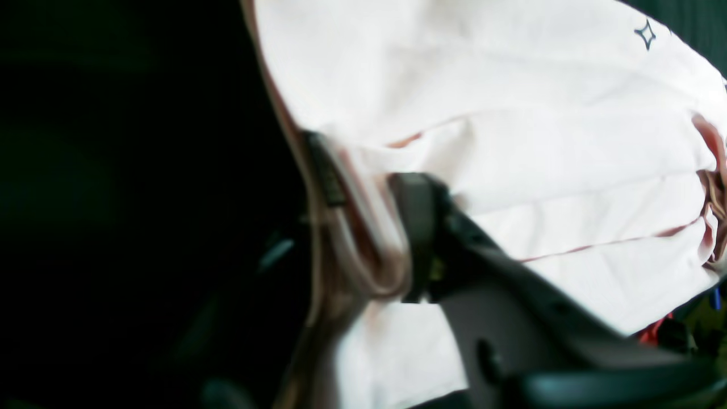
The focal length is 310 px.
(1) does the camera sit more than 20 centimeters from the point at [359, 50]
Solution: No.
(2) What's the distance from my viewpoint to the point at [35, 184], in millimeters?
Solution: 81
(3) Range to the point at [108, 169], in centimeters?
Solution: 8.8
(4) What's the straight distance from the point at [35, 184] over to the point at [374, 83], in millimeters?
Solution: 104
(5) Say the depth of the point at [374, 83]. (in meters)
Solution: 0.111
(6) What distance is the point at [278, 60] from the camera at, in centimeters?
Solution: 9.6
